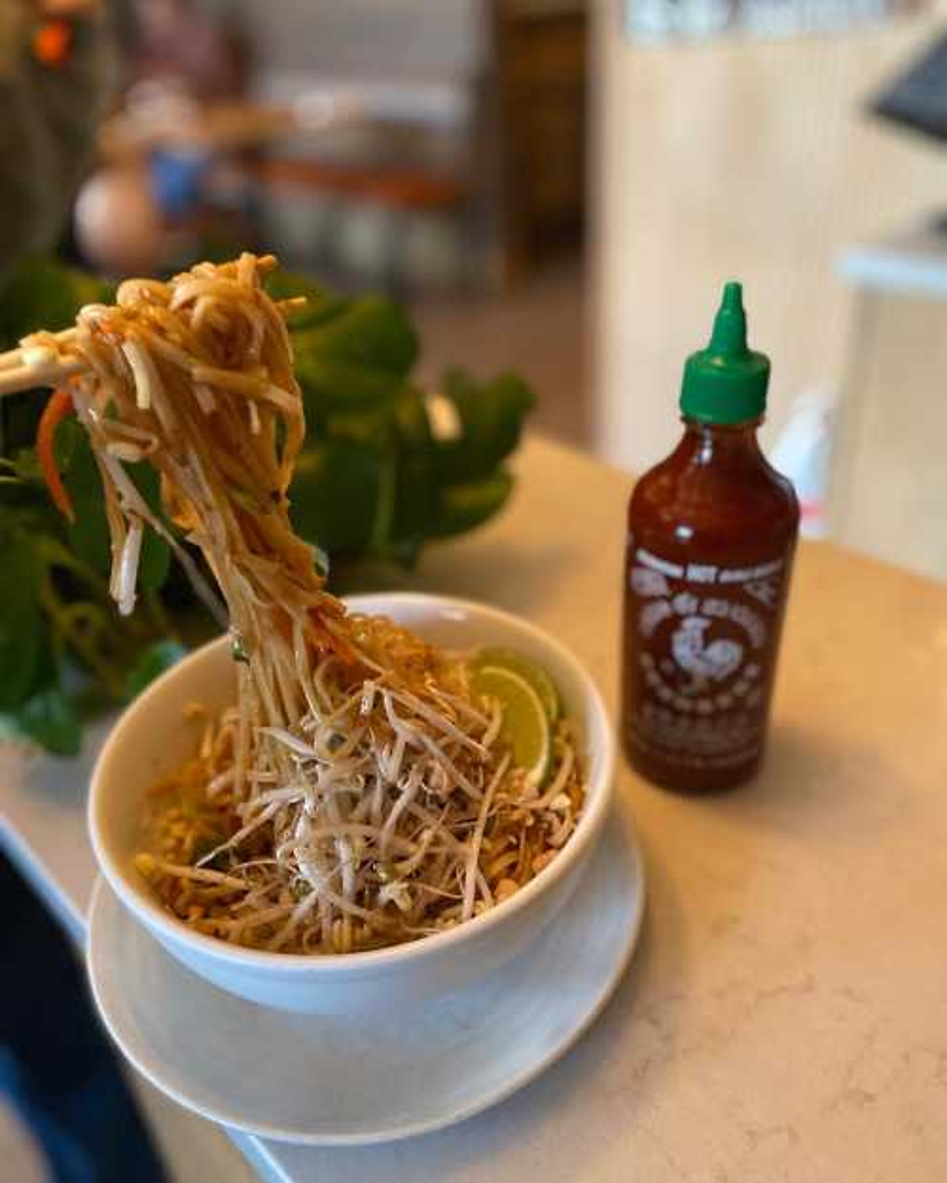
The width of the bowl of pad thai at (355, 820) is 193 mm.
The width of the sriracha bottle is 67 mm.
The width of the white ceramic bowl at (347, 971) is 185 mm.
